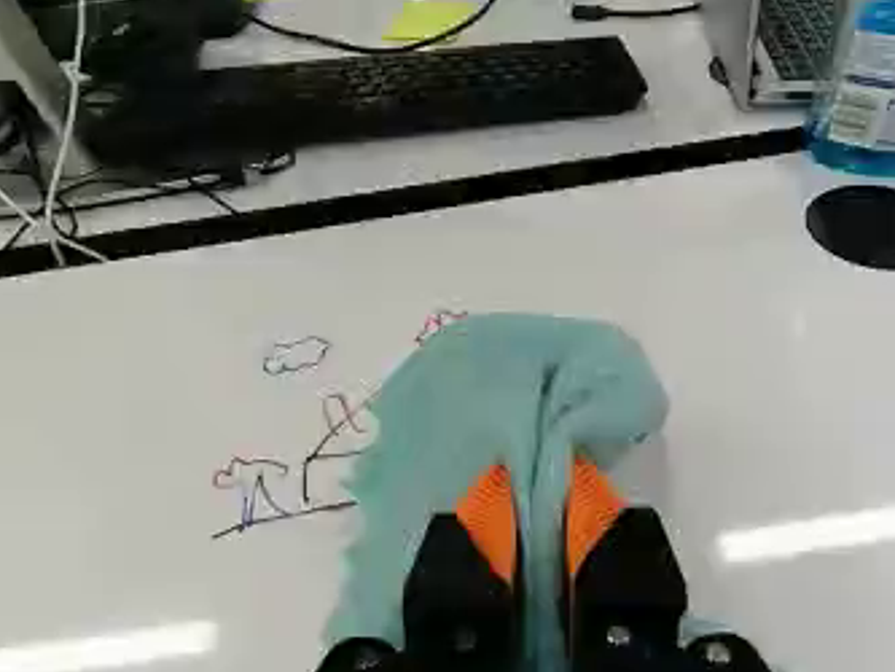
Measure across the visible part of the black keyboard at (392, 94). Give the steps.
Physical span ≈ 44.3 cm
Endpoints: (84, 140), (632, 60)
Span in pixels = √((632 − 84)² + (140 − 60)²) = 554 px
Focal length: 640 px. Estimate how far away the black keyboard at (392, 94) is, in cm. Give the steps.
Distance = focal length × physical span / span in pixels = 640 × 44.3 / 554 = 51.2 cm
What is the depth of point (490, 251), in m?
0.439
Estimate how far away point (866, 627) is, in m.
0.268
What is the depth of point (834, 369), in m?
0.356
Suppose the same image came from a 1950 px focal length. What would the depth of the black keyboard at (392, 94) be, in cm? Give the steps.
Distance = focal length × physical span / span in pixels = 1950 × 44.3 / 554 = 155.9 cm
